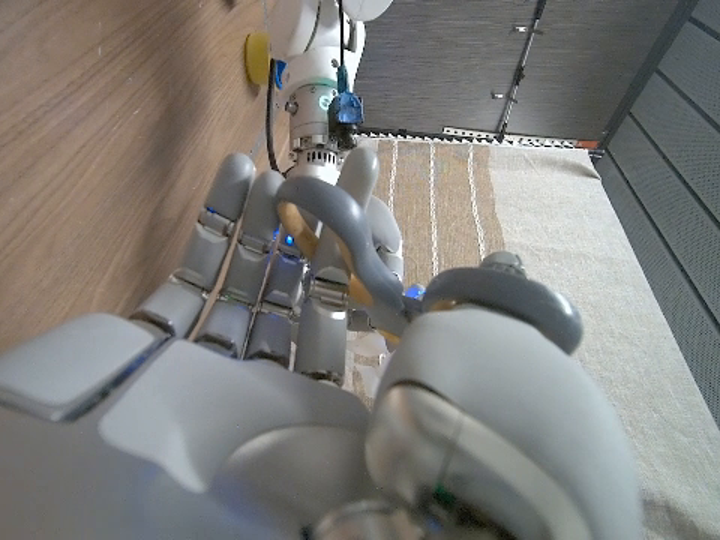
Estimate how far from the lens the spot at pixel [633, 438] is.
Roughly 593 mm.

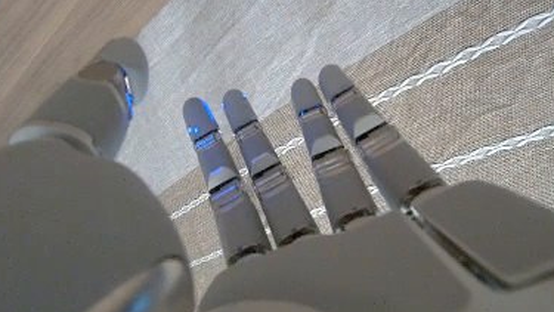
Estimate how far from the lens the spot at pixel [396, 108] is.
Roughly 432 mm.

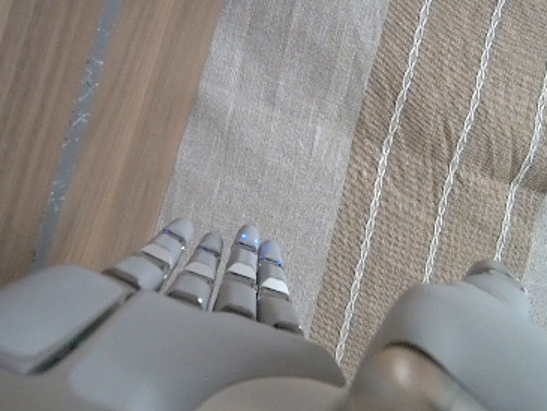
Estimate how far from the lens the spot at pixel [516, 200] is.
Roughly 515 mm.

